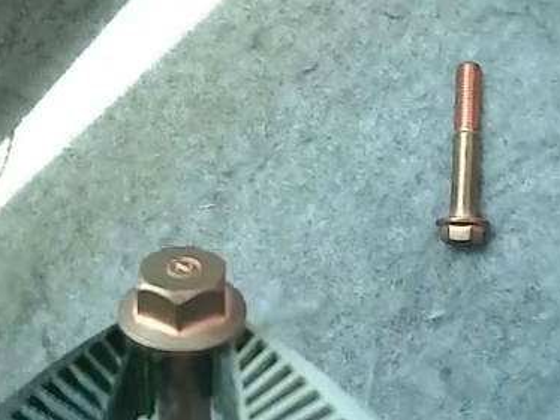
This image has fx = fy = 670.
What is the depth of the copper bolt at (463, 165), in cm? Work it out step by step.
True span: about 7.5 cm
Endpoints: (463, 63), (463, 243)
Span in pixels = 243 - 63 = 180 px
Depth = focal length * true span / span in pixels = 670 * 7.5 / 180 = 27.9 cm
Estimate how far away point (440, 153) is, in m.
0.285
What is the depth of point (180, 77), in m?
0.329
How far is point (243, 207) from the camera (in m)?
0.314
